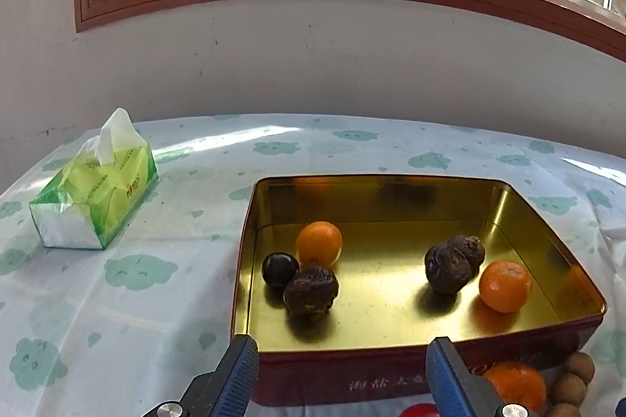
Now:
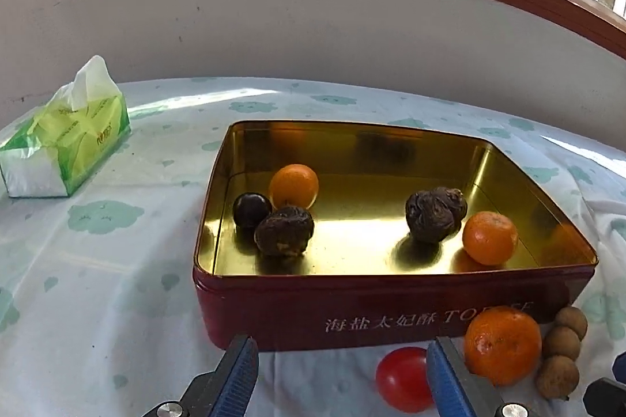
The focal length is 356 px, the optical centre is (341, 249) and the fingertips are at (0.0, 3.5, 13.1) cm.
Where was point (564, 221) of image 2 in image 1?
[575, 264]
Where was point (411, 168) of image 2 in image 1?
[432, 210]
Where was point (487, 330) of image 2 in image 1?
[495, 383]
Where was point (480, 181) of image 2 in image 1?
[498, 220]
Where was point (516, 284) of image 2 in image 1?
[526, 340]
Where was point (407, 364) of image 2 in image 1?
out of view
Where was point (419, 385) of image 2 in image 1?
out of view
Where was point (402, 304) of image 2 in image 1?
[418, 363]
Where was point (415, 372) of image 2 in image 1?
out of view
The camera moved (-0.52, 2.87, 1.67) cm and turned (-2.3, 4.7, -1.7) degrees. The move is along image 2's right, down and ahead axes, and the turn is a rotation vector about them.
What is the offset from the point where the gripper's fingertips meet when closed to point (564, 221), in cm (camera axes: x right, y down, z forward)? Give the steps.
Same point in image 1: (575, 264)
Lens distortion: too large to triangulate
Estimated depth ≈ 21.5 cm
Right of the camera ≈ 15.7 cm
Down from the camera ≈ -2.0 cm
Offset = (right, down, depth) − fingertips = (15.7, -2.0, 21.5) − (0.0, 3.5, 13.1) = (15.7, -5.5, 8.4) cm
Between the fingers? no
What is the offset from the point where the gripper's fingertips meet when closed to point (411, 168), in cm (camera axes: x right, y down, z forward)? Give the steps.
Same point in image 1: (432, 210)
Lens distortion: too large to triangulate
Estimated depth ≈ 31.6 cm
Right of the camera ≈ 6.5 cm
Down from the camera ≈ -7.5 cm
Offset = (right, down, depth) − fingertips = (6.5, -7.5, 31.6) − (0.0, 3.5, 13.1) = (6.5, -11.0, 18.5) cm
Between the fingers? no
